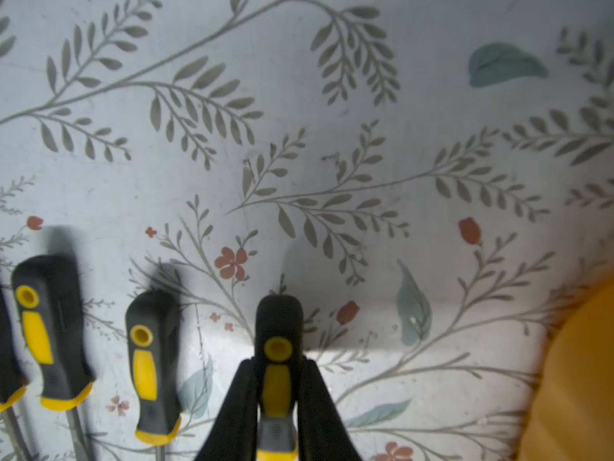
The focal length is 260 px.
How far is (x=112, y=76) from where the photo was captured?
3.24 inches

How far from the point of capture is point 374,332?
0.106m

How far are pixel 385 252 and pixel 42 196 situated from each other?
0.134 metres

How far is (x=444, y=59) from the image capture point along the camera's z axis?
0.278ft

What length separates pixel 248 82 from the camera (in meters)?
0.084

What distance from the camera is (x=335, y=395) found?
0.112 meters

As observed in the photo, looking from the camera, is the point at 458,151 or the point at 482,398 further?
the point at 482,398

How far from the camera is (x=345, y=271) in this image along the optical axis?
0.100 meters

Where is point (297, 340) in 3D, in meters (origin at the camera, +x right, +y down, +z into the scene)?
(-0.004, 0.033, 0.085)

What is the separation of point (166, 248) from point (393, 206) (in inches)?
3.42

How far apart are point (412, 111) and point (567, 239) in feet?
0.222

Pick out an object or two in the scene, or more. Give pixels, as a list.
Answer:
- tenth file (277, 319)

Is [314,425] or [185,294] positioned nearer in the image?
[314,425]

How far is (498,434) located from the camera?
11.6 centimetres

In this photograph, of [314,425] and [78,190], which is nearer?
[314,425]

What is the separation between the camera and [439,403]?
0.371 feet

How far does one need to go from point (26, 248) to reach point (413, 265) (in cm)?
15.6

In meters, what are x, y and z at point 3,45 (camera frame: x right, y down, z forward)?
(-0.107, -0.061, 0.079)
